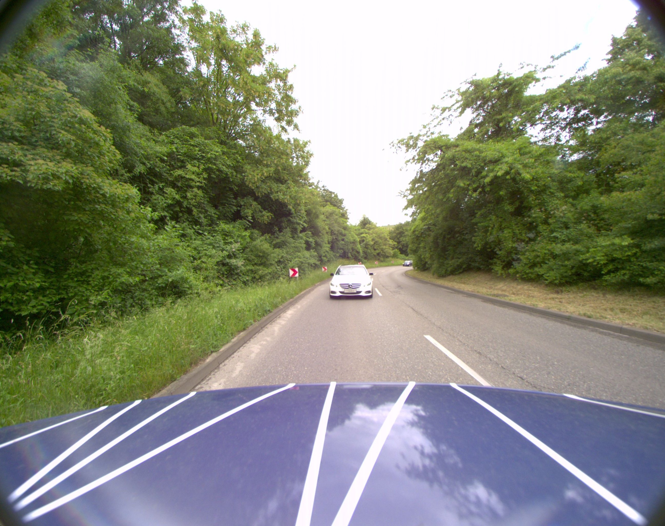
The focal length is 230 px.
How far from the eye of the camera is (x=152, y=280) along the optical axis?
623 centimetres

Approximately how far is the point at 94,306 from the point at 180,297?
9.84 ft

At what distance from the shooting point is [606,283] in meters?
6.30

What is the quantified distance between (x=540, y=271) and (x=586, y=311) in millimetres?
2795

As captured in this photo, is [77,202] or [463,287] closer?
[77,202]

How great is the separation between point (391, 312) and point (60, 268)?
314 inches

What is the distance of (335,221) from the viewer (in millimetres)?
37921

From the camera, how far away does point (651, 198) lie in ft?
16.8

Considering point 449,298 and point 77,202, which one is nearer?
point 77,202

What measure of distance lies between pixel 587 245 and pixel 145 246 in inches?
476

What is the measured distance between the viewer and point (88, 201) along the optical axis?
10.9 ft

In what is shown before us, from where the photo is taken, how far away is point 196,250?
8.71m

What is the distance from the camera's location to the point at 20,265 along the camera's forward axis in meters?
3.21

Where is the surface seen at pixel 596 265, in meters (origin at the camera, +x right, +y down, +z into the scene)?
(7.73, 0.00, 6.86)

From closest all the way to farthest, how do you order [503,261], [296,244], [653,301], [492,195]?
[653,301] < [492,195] < [503,261] < [296,244]

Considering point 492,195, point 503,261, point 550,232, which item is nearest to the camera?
point 550,232

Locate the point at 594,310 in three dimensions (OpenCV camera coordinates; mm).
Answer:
(7112, 1229, 6374)

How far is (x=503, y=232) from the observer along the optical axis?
10.5 metres

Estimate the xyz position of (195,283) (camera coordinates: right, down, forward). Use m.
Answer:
(-4.63, 0.59, 7.81)

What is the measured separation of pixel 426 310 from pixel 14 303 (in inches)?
350

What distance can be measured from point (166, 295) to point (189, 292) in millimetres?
656

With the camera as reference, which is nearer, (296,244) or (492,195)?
(492,195)

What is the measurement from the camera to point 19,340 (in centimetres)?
361
